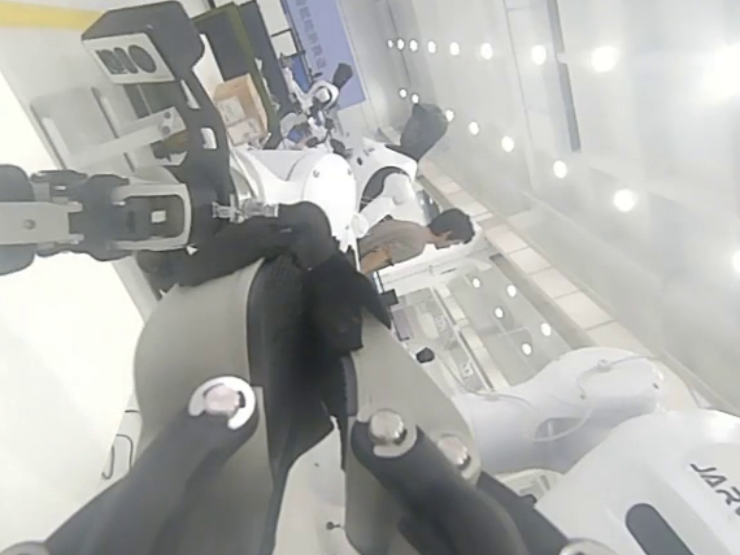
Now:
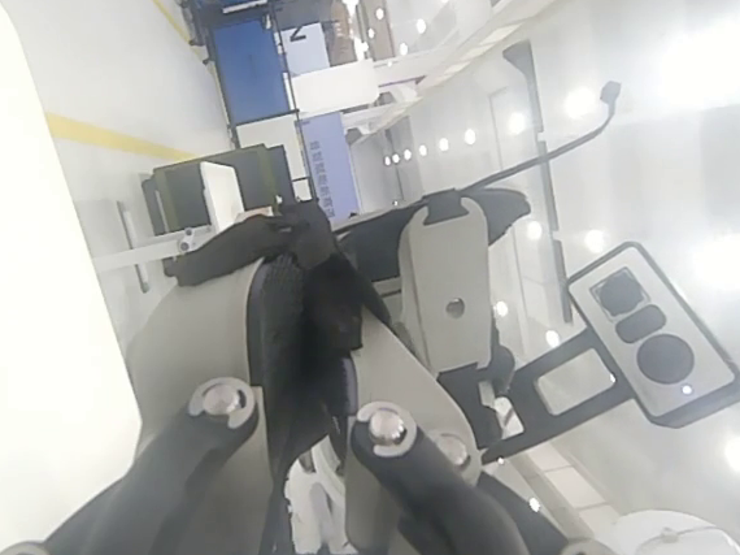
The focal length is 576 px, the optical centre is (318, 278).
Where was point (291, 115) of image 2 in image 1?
out of view
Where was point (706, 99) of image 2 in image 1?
out of view
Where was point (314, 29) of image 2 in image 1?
out of view
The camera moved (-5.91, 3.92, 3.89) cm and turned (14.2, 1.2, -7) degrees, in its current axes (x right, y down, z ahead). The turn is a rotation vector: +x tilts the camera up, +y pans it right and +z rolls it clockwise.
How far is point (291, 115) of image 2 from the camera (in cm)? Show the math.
Match in image 1: out of view, so can't triangulate
Depth by eye ≈ 646.9 cm
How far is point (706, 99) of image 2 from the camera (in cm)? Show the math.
Match in image 1: out of view, so can't triangulate
Depth by eye ≈ 462.3 cm
